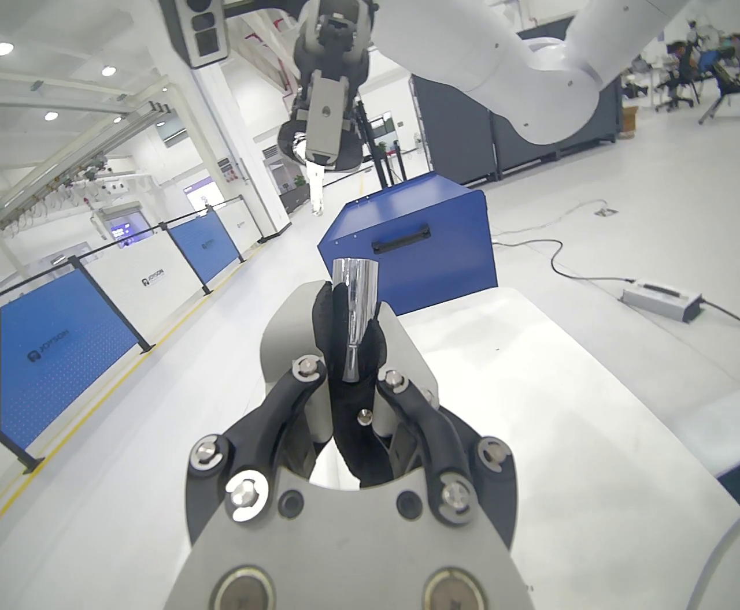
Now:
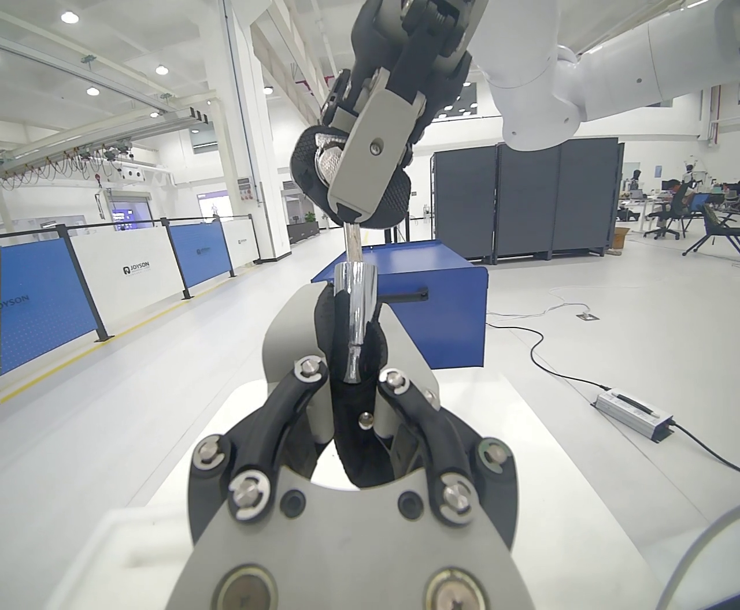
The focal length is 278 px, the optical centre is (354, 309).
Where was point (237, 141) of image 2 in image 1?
[205, 122]
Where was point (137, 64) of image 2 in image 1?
[84, 74]
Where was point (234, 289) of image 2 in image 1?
[247, 273]
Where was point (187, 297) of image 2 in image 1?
[208, 292]
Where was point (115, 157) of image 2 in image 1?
[96, 176]
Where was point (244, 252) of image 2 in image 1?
[246, 234]
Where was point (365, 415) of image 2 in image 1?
moved
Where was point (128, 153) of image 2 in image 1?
[106, 168]
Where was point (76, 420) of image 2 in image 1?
[148, 423]
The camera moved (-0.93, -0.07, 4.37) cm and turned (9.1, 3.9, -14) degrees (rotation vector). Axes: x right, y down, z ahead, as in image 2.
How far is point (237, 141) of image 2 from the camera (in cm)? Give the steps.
In image 1: (205, 122)
Lens distortion: too large to triangulate
Estimated depth ≈ 498.8 cm
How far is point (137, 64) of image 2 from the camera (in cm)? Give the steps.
In image 1: (84, 74)
Lens distortion: too large to triangulate
Estimated depth ≈ 423.6 cm
